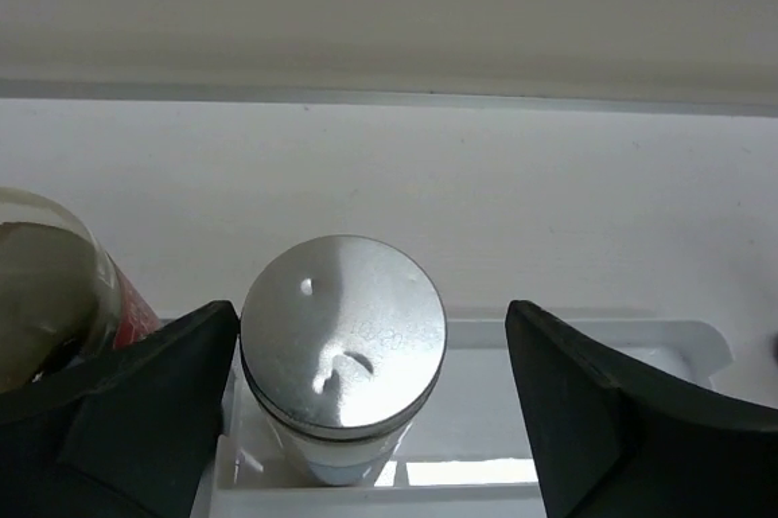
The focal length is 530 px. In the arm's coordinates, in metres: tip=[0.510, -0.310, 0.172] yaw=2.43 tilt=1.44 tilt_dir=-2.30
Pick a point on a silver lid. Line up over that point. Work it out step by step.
Silver lid: pixel (343, 322)
Spot straight below the gripper: (369, 313)
Error right in the image: about -0.007 m
Error up in the image: about -0.003 m
Image right, in the arm's axes = (cos(yaw), sin(yaw)) = (cos(2.43), sin(2.43)) = (-0.757, 0.653)
Image up, in the arm's axes = (-sin(yaw), cos(yaw)) = (-0.653, -0.757)
Move = error right * image right + error up * image up = -0.007 * (-0.757, 0.653) + (-0.003) * (-0.653, -0.757) = (0.007, -0.002) m
Goal = tip + move = (0.510, -0.310) + (0.007, -0.002) = (0.517, -0.312) m
Length of the move = sqrt(0.007^2 + (-0.002)^2) = 0.007 m
Lined up to begin with (within 0.02 m)? 0.007 < 0.02, so yes
